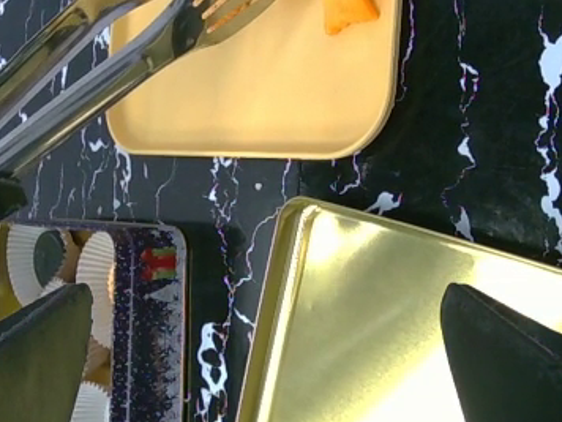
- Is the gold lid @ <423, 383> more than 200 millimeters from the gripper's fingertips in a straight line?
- no
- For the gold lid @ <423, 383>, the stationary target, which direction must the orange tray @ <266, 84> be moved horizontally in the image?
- right
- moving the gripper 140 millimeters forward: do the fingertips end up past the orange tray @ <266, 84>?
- no
